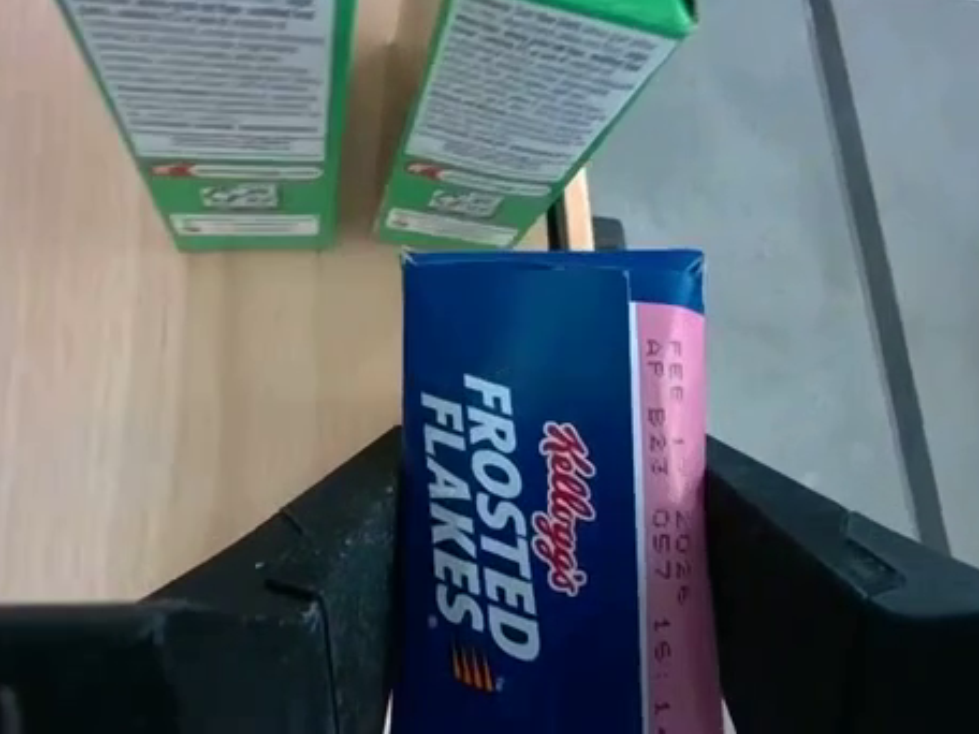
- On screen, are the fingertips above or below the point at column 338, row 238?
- Below.
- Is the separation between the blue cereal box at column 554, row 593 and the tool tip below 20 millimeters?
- No.
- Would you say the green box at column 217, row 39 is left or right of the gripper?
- Left.
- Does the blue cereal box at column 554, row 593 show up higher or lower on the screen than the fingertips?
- Lower.
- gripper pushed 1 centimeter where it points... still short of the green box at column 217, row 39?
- Yes.
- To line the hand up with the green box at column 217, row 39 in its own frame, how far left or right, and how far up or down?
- 54 millimeters left; 62 millimeters up.
